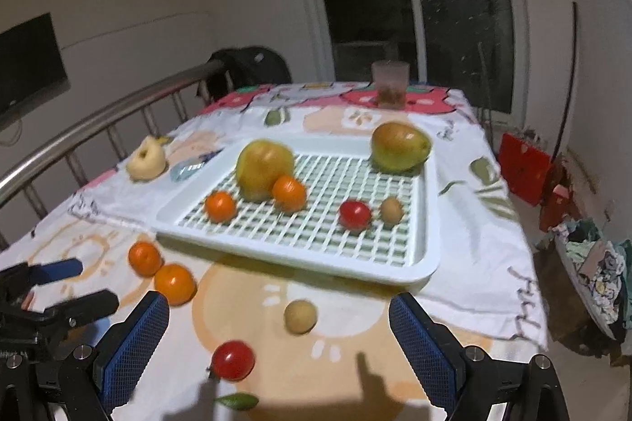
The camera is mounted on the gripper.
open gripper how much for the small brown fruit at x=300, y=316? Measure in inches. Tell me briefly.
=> The small brown fruit at x=300, y=316 is roughly 1.0 inches across.
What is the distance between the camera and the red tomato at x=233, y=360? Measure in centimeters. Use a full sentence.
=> The distance from the camera to the red tomato at x=233, y=360 is 17.1 centimeters.
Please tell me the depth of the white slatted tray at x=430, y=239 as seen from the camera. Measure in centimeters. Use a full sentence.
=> The estimated depth of the white slatted tray at x=430, y=239 from the camera is 20.2 centimeters.
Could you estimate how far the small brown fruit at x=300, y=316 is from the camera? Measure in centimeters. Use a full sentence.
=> The estimated depth of the small brown fruit at x=300, y=316 from the camera is 19.5 centimeters.
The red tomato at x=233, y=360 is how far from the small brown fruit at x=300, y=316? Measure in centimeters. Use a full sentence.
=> The real-world distance between the small brown fruit at x=300, y=316 and the red tomato at x=233, y=360 is approximately 5.8 centimeters.
